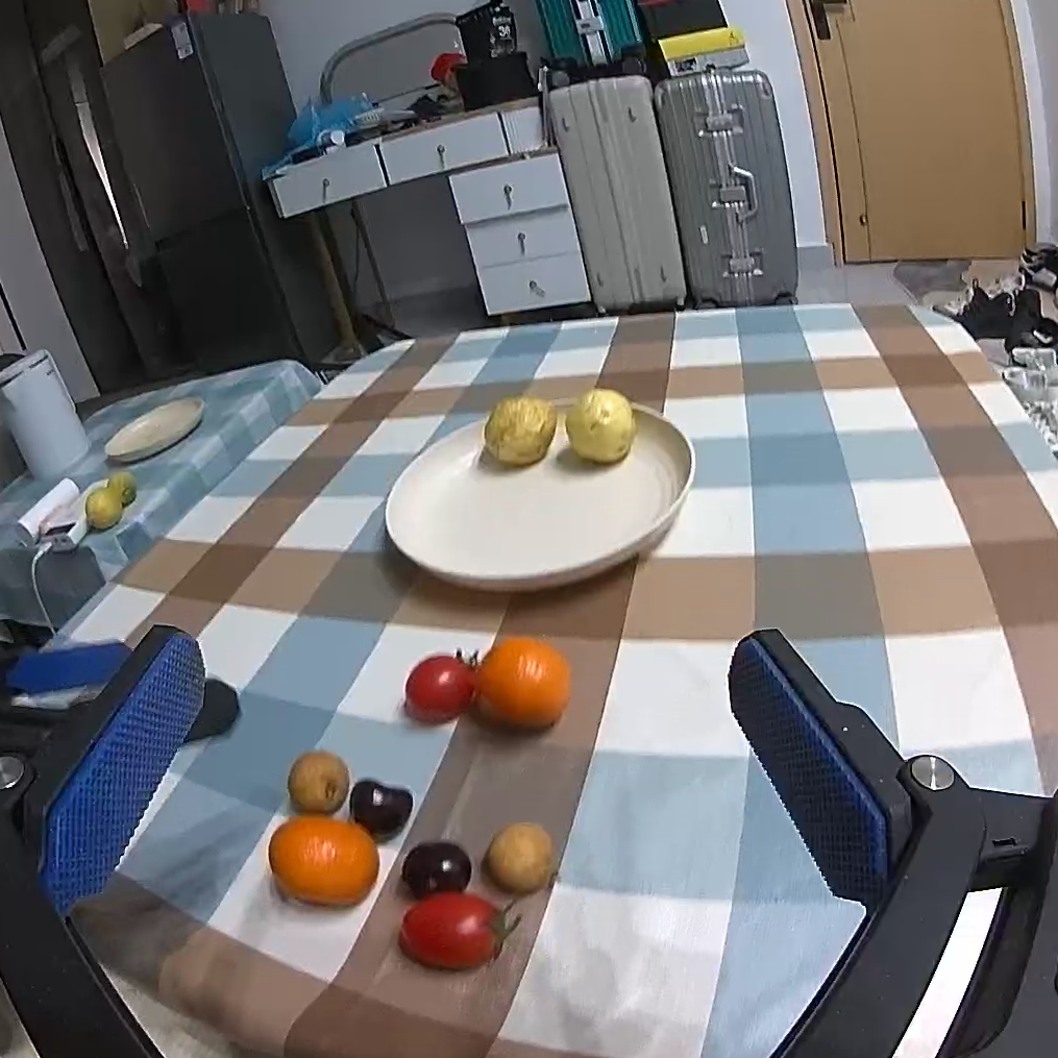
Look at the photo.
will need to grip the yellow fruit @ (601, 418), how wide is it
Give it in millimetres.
That'd be about 46 mm.
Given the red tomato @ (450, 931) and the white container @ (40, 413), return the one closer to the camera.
The red tomato.
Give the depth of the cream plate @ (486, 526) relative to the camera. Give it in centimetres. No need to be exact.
The depth is 41 cm.
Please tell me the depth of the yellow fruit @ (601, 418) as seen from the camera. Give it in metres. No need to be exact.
I'd say 0.41 m.
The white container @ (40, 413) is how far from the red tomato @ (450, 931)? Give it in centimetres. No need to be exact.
They're about 120 cm apart.
